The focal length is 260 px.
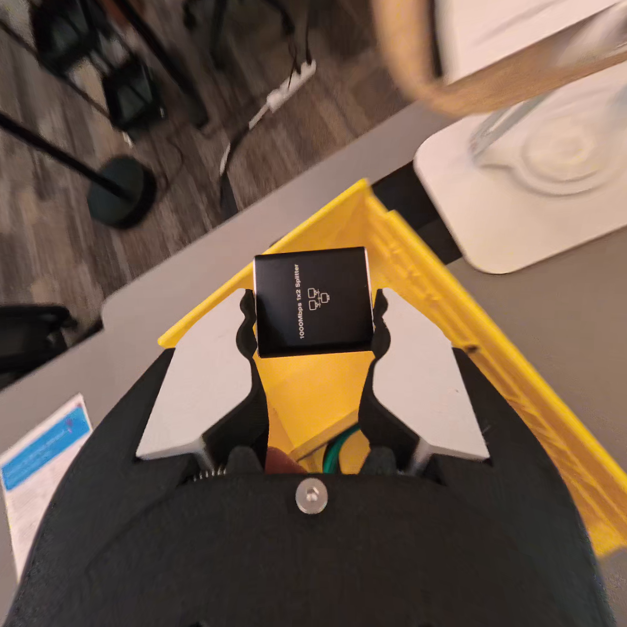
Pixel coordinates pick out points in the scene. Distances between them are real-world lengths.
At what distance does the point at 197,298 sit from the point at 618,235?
1.431ft

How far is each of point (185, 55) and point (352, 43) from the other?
94.6 cm

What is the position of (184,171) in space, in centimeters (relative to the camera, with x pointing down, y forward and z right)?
(-72.4, 134.0, -65.8)

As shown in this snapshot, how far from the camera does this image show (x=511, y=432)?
63 mm

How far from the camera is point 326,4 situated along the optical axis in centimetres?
124.0

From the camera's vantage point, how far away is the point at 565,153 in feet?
0.788

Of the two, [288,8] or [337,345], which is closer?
[337,345]

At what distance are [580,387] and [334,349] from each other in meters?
0.241

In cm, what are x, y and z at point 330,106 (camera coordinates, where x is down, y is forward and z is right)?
(-91.6, 116.3, 7.4)

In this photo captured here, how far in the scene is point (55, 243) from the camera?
153.3cm

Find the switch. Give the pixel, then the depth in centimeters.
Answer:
(313, 302), 12.7 centimeters

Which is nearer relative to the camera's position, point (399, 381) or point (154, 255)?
point (399, 381)

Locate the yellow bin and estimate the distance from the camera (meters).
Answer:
(441,288), 0.178 meters

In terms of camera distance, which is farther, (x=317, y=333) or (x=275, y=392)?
(x=275, y=392)

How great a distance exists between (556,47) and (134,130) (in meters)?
1.990

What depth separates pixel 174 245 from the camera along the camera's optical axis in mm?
1295

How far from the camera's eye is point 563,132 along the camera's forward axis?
243 mm

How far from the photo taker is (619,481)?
0.134 meters

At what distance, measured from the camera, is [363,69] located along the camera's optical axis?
3.753 feet
